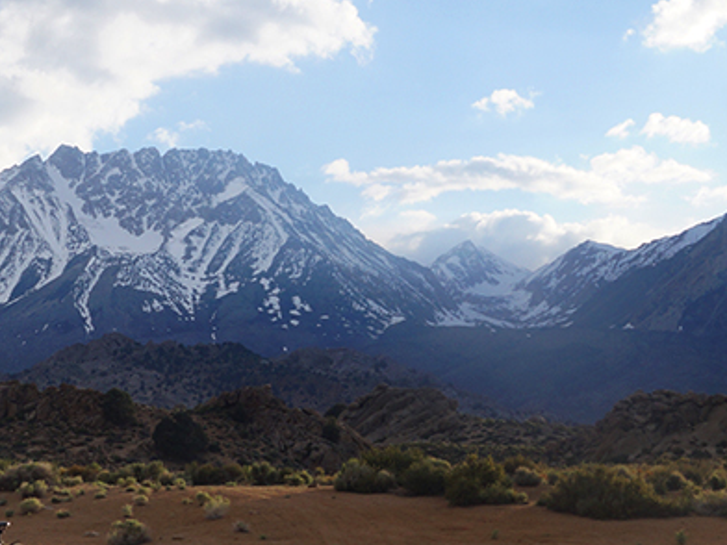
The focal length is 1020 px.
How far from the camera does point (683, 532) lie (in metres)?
20.1

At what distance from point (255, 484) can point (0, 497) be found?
787cm

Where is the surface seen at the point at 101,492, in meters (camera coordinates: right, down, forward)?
(-6.88, 5.78, 26.08)

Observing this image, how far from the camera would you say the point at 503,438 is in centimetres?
6597

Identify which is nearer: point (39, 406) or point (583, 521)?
point (583, 521)

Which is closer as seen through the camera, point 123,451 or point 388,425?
point 123,451

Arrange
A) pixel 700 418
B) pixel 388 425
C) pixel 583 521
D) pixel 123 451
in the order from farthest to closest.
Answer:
pixel 388 425 > pixel 700 418 > pixel 123 451 > pixel 583 521

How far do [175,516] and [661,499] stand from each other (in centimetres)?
1068

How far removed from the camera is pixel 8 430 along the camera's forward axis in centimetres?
4766

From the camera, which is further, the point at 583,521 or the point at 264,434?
the point at 264,434

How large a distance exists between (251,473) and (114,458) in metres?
12.9

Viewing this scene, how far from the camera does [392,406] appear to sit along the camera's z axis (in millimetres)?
76516

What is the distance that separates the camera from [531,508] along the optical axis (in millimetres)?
23537

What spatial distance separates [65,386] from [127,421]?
5934 millimetres

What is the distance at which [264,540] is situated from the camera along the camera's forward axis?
20.4 metres

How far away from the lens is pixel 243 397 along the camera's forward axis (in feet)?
180

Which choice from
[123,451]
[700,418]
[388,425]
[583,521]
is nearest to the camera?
[583,521]

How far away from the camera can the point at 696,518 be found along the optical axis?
2261cm

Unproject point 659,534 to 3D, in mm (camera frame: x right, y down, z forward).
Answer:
(5709, 5159, 21018)

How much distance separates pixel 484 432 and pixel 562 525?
152ft

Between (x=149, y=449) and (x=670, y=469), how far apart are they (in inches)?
916

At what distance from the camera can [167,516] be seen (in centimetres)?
2276

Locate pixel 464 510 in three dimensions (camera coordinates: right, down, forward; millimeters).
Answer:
(2211, 5384, 23534)
